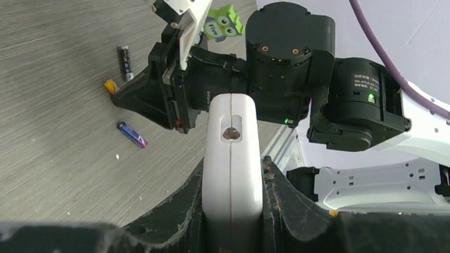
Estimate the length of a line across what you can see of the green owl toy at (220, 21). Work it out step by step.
True size ≈ 4.6 cm
Edges: (217, 9), (226, 37)
Size in the image = √((226 − 217)² + (37 − 9)²) = 29 px
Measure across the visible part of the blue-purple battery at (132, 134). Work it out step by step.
True size ≈ 4.5 cm
Edges: (118, 123), (146, 146)
Size in the image = √((146 − 118)² + (146 − 123)²) = 36 px
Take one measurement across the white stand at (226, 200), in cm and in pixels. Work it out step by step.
True size ≈ 1.6 cm
Edges: (202, 200), (262, 200)
Size in the image = 262 − 202 = 60 px
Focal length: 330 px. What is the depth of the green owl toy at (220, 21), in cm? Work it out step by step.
Depth = focal length × true size ÷ size in the image = 330 × 4.6 ÷ 29 = 52.3 cm
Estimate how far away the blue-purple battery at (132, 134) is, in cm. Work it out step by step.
Depth = focal length × true size ÷ size in the image = 330 × 4.5 ÷ 36 = 41.2 cm
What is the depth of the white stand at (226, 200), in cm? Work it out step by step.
Depth = focal length × true size ÷ size in the image = 330 × 1.6 ÷ 60 = 8.8 cm
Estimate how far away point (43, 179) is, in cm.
30.3
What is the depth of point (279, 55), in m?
0.237
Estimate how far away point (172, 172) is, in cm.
46.4
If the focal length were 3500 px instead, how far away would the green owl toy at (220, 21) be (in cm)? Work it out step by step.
Depth = focal length × true size ÷ size in the image = 3500 × 4.6 ÷ 29 = 555.2 cm
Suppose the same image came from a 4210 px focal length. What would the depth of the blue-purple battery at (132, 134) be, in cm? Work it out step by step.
Depth = focal length × true size ÷ size in the image = 4210 × 4.5 ÷ 36 = 526.2 cm
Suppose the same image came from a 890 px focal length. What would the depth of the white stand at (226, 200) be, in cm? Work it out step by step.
Depth = focal length × true size ÷ size in the image = 890 × 1.6 ÷ 60 = 23.7 cm
